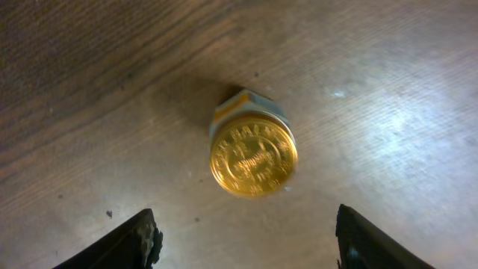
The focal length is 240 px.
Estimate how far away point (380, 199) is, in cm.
17.6
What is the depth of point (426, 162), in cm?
16.4
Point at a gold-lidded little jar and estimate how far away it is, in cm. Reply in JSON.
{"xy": [252, 143], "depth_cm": 10.3}
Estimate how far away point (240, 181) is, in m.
0.110
